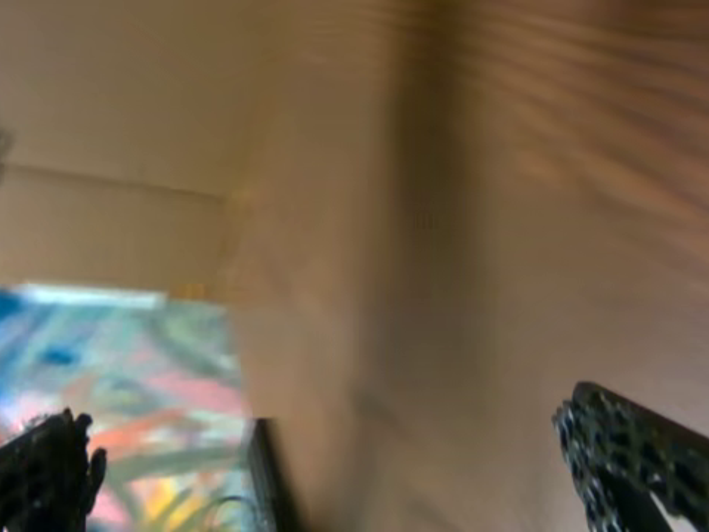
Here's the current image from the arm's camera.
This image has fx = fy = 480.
Q: How far does the surface at (x=694, y=98) lie from the point of view of this shot (millimeters)?
A: 189 mm.
Q: How far does the surface at (x=687, y=36) lie from the point of view of this shot (millimeters)?
A: 194 mm.
Q: How far does the surface at (x=531, y=213) lie from the point of view of this shot (millimeters)?
A: 251 mm.
Q: How far does the surface at (x=262, y=96) lie from the point of view of this shot (millimeters)?
A: 721 mm.
Q: How far does the surface at (x=375, y=485) lie from the point of view of this shot (millimeters)?
A: 348 mm.
Q: How far does the surface at (x=587, y=316) lie from the point of view of this shot (millimeters)?
A: 218 mm.
